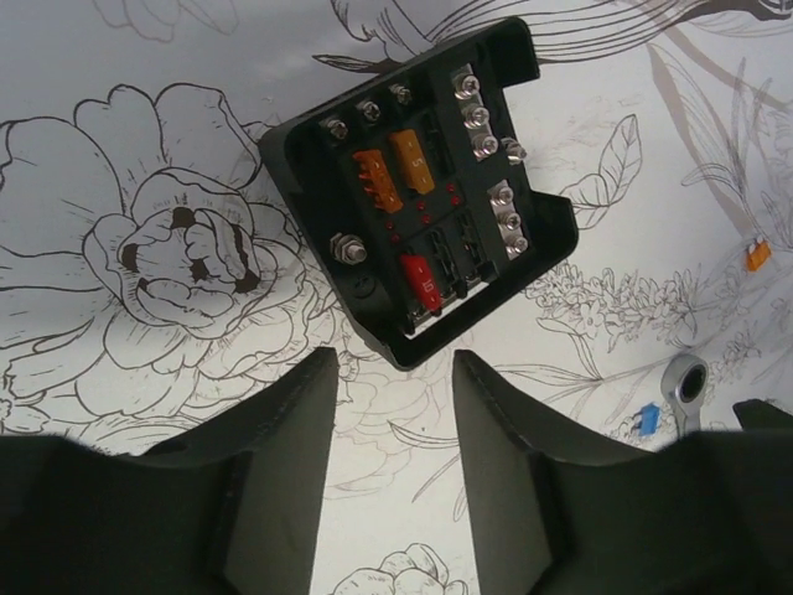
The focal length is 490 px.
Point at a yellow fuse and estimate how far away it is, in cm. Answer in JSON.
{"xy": [405, 143], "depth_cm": 14.1}
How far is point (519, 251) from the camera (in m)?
0.178
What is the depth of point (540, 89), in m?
0.198
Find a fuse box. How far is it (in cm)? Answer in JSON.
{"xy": [400, 179], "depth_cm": 14.9}
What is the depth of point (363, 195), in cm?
14.6
